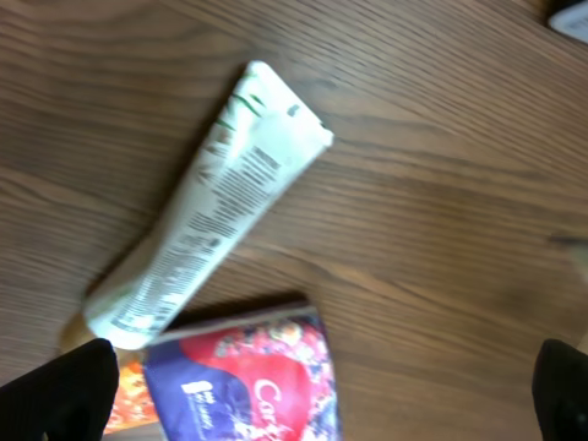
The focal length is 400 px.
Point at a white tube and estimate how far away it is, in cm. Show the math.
Position in the image: (268, 139)
Edges: (122, 348), (295, 96)
Apparent size = √((295 - 122)² + (348 - 96)²) = 306 px
Physical size ≈ 18.6 cm
Distance from the camera = focal length · physical size / apparent size = 400 · 18.6 / 306 = 24.3 cm
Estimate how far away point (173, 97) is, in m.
0.24
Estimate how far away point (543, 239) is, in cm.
33.1
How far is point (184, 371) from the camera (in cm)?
24.7
